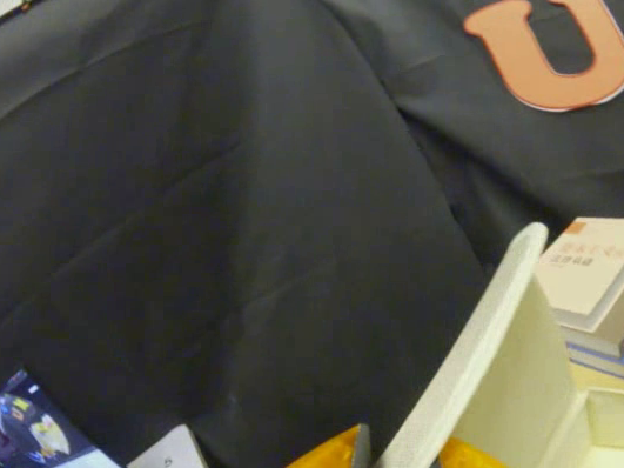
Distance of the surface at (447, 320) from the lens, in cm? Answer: 91.7 centimeters from the camera.
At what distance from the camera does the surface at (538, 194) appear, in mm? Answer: I'd say 743 millimeters.
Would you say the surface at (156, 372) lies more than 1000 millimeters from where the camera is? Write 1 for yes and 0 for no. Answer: 0
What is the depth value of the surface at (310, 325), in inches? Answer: Around 32.4 inches.
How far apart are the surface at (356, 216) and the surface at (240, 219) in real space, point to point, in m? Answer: roughly 0.258 meters
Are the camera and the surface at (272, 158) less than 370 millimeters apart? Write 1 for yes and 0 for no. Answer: 0
